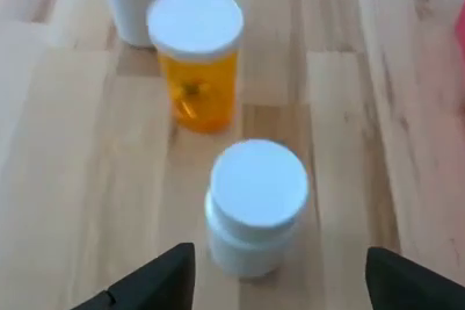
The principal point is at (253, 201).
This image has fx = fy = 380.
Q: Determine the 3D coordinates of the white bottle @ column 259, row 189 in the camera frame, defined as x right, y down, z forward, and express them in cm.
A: (0.2, -0.4, 13.4)
